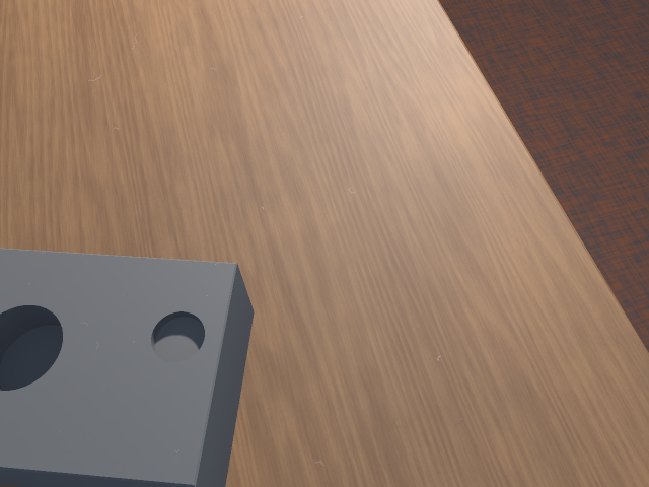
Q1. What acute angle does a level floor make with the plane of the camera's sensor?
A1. roughly 30°

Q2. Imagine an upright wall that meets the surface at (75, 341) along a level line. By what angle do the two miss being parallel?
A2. roughly 90°

